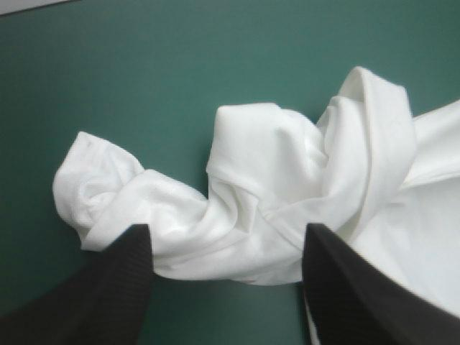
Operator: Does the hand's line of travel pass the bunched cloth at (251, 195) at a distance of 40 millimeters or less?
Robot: Yes.
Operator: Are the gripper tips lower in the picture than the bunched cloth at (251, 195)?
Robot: Yes.
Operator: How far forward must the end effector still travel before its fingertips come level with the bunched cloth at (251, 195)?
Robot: 7.1 centimeters.
